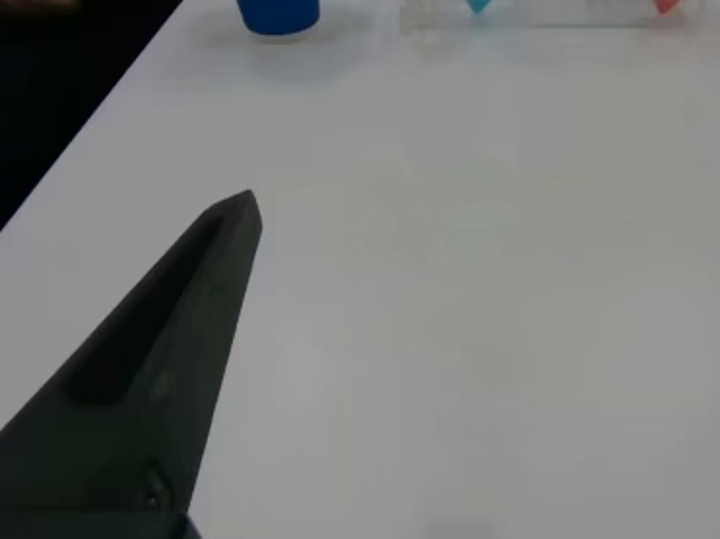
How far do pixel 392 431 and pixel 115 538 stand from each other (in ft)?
0.627

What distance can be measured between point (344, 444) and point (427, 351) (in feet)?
0.179

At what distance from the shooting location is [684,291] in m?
0.285

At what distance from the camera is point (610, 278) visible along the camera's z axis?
0.972 feet

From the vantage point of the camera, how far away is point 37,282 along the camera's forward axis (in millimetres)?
337

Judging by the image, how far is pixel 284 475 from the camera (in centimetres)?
24.9

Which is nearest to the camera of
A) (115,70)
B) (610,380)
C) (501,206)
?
(610,380)

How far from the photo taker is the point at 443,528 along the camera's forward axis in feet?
0.743

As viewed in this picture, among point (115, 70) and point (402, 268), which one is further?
point (115, 70)

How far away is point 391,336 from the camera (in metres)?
0.288

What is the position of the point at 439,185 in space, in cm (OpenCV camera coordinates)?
(4.6, -4.9, 35.7)

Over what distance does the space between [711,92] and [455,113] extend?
0.593ft

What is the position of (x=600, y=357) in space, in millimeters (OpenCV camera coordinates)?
(106, 39, 266)

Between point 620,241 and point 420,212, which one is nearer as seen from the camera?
point 620,241

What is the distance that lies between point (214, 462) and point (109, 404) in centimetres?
18.2

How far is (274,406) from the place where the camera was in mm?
270

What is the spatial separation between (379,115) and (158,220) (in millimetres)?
152

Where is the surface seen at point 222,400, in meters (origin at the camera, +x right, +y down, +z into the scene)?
(-0.056, 0.054, 0.275)

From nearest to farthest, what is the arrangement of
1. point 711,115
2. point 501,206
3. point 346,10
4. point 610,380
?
point 610,380 < point 501,206 < point 711,115 < point 346,10

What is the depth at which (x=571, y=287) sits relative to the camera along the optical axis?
29.4 cm

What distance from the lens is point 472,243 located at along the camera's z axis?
0.323 metres

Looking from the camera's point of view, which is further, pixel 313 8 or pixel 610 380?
pixel 313 8

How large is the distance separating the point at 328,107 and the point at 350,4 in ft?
0.524
